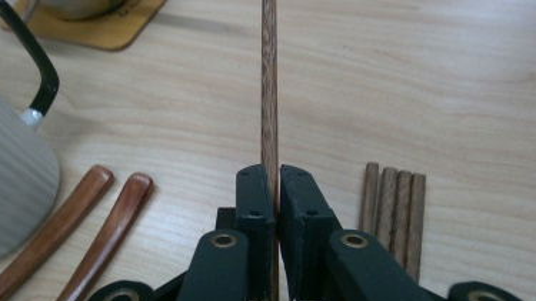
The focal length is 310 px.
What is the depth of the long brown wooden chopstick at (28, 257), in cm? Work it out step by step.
Actual size ≈ 1.2 cm
Opposite edges: (21, 251), (38, 266)
Apparent size = sqrt((38 - 21)^2 + (266 - 251)^2) = 23 px
Distance = focal length * actual size / apparent size = 310 * 1.2 / 23 = 16.2 cm
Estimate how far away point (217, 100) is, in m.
0.211
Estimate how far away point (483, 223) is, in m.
0.154
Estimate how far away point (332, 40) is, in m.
0.231
